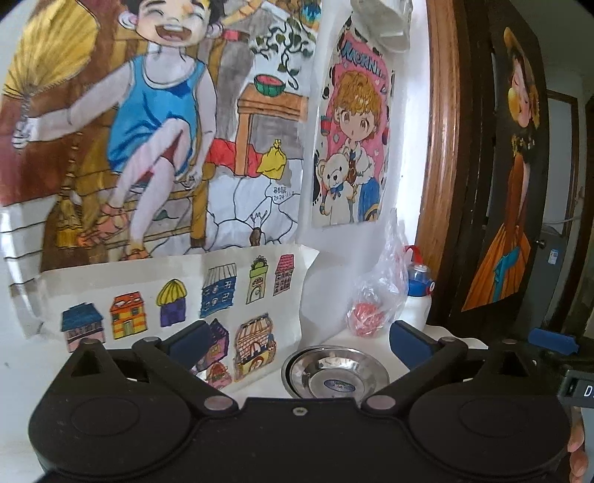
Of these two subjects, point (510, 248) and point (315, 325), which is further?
point (510, 248)

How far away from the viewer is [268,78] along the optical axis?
0.29 metres

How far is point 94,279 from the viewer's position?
208mm

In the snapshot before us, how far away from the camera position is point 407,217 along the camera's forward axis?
65.1 cm

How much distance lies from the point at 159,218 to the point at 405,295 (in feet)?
1.52

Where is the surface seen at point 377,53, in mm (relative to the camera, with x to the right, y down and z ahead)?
(160, -415, 441)

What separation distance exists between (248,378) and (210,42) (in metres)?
0.45

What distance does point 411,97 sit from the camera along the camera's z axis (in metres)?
0.57

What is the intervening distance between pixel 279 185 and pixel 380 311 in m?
0.33

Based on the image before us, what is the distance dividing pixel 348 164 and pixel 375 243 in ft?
0.73

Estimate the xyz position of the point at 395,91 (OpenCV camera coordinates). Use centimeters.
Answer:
(22.1, -37.9, 53.2)

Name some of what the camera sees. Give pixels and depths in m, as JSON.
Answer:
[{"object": "house-doodle paper sheet", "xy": [222, 297], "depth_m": 0.337}, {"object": "shiny round stainless steel dish", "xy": [336, 372], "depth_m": 0.442}]

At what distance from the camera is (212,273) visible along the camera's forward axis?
0.31m

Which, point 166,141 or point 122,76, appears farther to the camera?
point 166,141

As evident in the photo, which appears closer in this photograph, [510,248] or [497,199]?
[497,199]

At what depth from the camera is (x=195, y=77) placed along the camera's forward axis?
22.1cm

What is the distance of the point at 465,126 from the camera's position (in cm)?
56.3

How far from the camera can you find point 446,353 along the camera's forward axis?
0.266 ft
